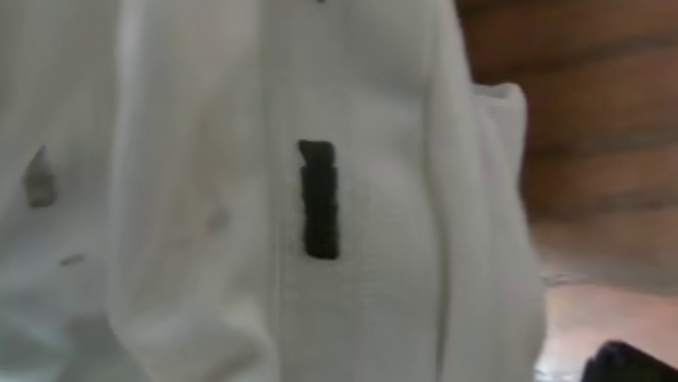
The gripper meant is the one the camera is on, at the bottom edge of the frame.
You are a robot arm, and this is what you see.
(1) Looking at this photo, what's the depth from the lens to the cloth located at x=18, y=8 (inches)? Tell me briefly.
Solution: Roughly 3 inches from the viewpoint.
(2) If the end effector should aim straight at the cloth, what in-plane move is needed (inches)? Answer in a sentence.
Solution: Adjust 1 inch to the left and 2 inches up.
